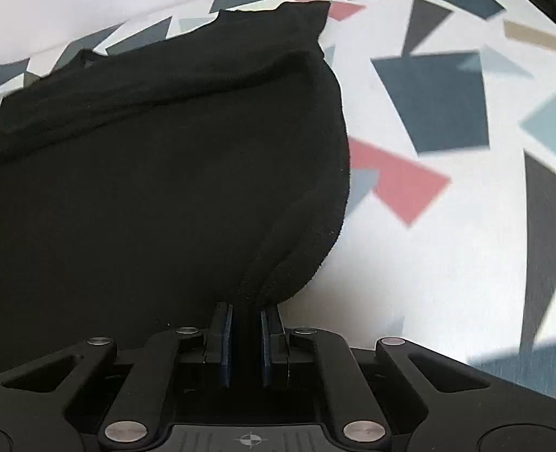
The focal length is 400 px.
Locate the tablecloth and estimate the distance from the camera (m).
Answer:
[509,142], 0.287 m

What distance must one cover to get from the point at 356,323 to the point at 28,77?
0.637m

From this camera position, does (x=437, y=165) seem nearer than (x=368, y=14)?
Yes

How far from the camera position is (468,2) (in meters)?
0.421

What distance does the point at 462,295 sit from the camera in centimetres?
22.8

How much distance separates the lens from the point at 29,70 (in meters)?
0.571

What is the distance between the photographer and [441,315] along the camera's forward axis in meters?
0.223

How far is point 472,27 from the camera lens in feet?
1.270

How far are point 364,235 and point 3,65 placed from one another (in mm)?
768

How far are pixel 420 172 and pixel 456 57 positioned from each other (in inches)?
6.61

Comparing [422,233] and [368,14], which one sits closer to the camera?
[422,233]

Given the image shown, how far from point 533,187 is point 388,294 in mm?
144

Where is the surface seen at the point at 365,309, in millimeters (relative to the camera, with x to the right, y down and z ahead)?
(53, 50, 237)

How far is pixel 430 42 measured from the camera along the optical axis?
1.246ft

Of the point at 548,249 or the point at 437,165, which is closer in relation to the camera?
the point at 548,249

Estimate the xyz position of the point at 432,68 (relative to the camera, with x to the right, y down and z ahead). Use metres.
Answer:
(0.153, -0.152, 0.356)

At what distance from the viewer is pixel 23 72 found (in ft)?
1.869

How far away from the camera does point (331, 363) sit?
0.267 ft
